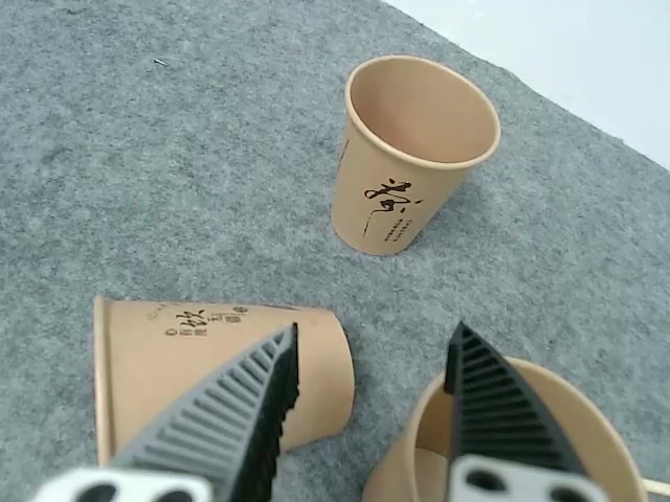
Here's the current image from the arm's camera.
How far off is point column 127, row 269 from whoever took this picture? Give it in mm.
Roughly 203 mm
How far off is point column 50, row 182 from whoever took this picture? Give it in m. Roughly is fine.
Roughly 0.21 m
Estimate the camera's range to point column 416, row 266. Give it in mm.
Roughly 243 mm
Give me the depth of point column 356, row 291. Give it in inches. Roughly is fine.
Roughly 9 in
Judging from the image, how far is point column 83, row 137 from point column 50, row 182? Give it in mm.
Roughly 28 mm
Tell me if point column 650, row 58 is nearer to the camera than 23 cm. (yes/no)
No
